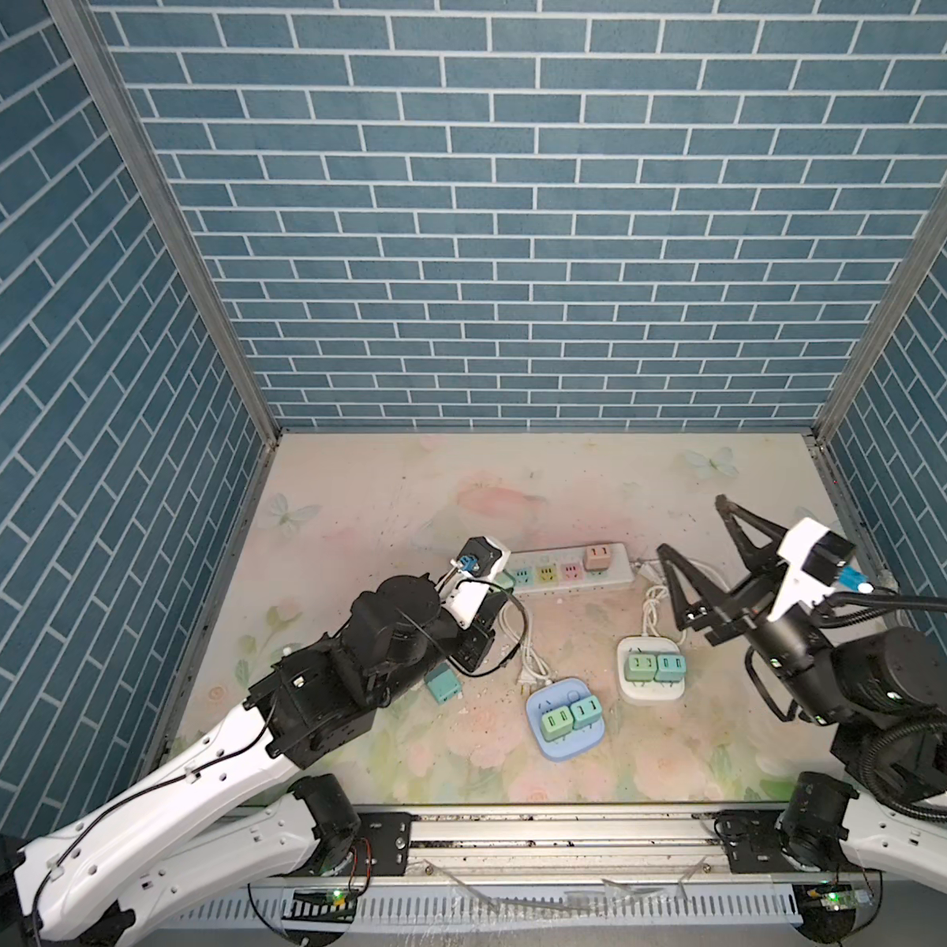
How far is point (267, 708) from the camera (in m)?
0.474
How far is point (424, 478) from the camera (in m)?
1.164
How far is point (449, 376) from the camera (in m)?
1.170
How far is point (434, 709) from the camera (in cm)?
86.5
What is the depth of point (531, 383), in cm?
117.8
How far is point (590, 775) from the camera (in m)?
0.814
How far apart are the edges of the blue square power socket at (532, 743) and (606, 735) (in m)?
0.105
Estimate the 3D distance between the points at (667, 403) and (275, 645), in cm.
86.5
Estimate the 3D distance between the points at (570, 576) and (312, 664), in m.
0.540
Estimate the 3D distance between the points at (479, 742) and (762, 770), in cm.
40.3
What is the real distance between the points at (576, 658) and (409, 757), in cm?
28.6
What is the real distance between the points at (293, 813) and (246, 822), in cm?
5.2
